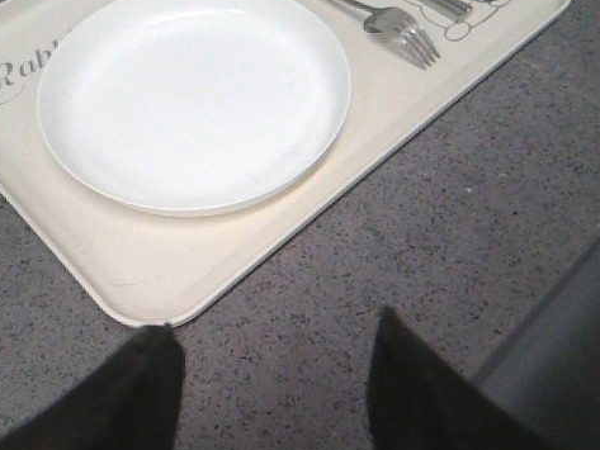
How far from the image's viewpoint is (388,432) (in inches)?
4.28

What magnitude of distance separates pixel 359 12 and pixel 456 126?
11.4 cm

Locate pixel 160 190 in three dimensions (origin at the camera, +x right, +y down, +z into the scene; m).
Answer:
(-0.078, -0.019, 0.345)

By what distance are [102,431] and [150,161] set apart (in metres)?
0.29

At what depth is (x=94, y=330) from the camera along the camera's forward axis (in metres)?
0.31

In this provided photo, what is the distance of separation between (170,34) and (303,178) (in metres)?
0.14

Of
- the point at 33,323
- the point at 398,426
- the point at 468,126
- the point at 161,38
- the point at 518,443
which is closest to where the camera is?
the point at 518,443

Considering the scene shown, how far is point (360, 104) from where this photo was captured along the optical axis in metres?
0.39

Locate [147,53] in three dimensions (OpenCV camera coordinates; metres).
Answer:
(-0.099, -0.111, 0.403)

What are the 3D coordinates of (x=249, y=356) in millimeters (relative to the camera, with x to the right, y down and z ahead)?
(-25, 64, 300)

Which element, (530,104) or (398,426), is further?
(530,104)

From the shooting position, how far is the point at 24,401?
28.7cm

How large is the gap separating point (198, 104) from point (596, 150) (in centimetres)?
23.6

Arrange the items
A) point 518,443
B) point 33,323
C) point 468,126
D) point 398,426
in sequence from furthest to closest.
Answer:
point 468,126, point 33,323, point 398,426, point 518,443

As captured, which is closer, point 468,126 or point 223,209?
point 223,209

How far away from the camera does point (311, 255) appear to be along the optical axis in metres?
0.33

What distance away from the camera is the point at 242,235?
33.4 centimetres

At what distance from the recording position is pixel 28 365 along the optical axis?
296 millimetres

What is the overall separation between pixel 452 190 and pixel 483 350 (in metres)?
0.09

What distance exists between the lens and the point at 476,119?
15.03 inches

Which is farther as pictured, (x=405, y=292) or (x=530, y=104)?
(x=530, y=104)

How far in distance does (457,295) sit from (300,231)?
8.8cm

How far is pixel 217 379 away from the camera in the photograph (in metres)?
0.29
